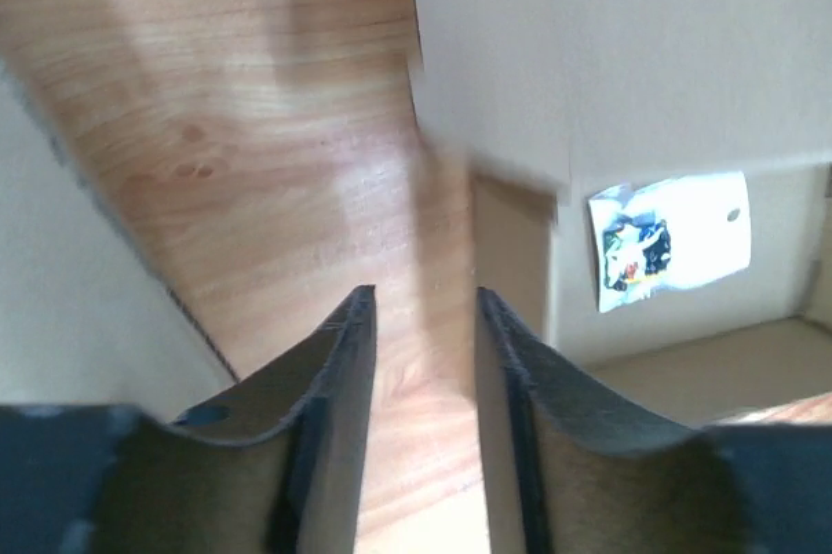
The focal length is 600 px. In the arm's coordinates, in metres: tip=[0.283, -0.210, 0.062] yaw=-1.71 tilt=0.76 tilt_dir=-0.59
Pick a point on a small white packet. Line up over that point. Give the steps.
Small white packet: pixel (672, 229)
Where the gripper would land: (362, 248)
Gap right in the picture ≈ 0.123 m
Gap up in the picture ≈ -0.001 m
Picture right, in the arm's axes = (cos(yaw), sin(yaw)) = (cos(-1.71), sin(-1.71)) = (-0.139, -0.990)
Picture up, in the arm's axes = (-sin(yaw), cos(yaw)) = (0.990, -0.139)
Move = gap right · picture right + gap up · picture up = 0.123 · (-0.139, -0.990) + (-0.001) · (0.990, -0.139) = (-0.018, -0.122) m
Goal = tip + move = (0.283, -0.210) + (-0.018, -0.122) = (0.265, -0.332) m
Distance to move = √((-0.018)² + (-0.122)²) = 0.123 m
Lined up to begin with (within 0.02 m)? 0.123 ≥ 0.02, so no
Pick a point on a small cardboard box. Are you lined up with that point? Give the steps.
Small cardboard box: pixel (672, 33)
Where the gripper would land: (362, 248)
Gap right in the picture ≈ 0.076 m
Gap up in the picture ≈ 0.067 m
Picture right, in the arm's axes = (cos(yaw), sin(yaw)) = (cos(-1.71), sin(-1.71)) = (-0.139, -0.990)
Picture up, in the arm's axes = (-sin(yaw), cos(yaw)) = (0.990, -0.139)
Move = gap right · picture right + gap up · picture up = 0.076 · (-0.139, -0.990) + 0.067 · (0.990, -0.139) = (0.056, -0.085) m
Goal = tip + move = (0.283, -0.210) + (0.056, -0.085) = (0.339, -0.295) m
Distance to move = √(0.056² + (-0.085)²) = 0.102 m
Lined up (within 0.02 m)? 0.102 ≥ 0.02, so no
